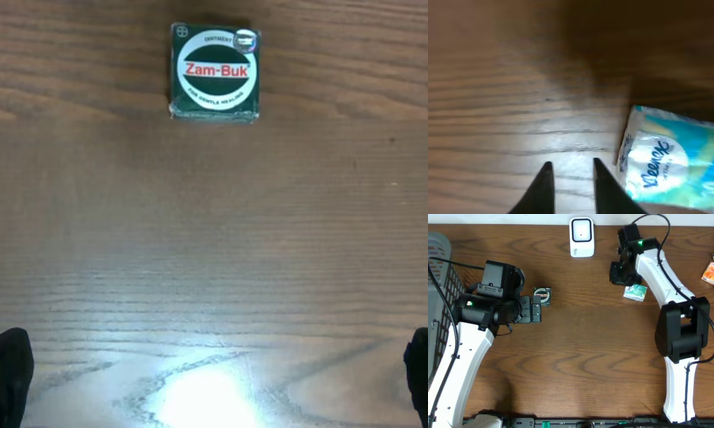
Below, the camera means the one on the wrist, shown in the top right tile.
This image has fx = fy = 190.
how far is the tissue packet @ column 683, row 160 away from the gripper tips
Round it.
2 inches

